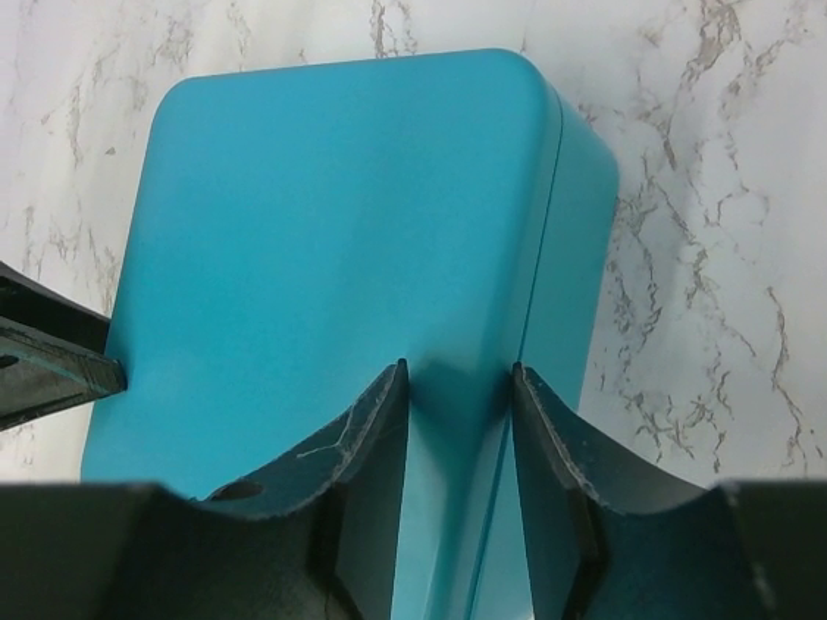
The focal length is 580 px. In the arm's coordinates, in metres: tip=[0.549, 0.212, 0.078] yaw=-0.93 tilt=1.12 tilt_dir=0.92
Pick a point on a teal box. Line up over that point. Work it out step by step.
Teal box: pixel (341, 219)
Going straight down, the gripper lands at: (460, 381)
Offset right in the image ≈ -0.040 m
Offset up in the image ≈ 0.050 m
Image right, in the arm's axes = (cos(yaw), sin(yaw)) = (cos(-0.93), sin(-0.93)) = (0.598, -0.802)
Image up, in the arm's axes = (-sin(yaw), cos(yaw)) = (0.802, 0.598)
Move = offset right * image right + offset up * image up = -0.040 * (0.598, -0.802) + 0.050 * (0.802, 0.598) = (0.016, 0.062) m
New position = tip + move = (0.549, 0.212) + (0.016, 0.062) = (0.565, 0.274) m
Length of the move = sqrt(0.016^2 + 0.062^2) = 0.064 m
Lined up already (within 0.02 m)? 0.064 >= 0.02, so no
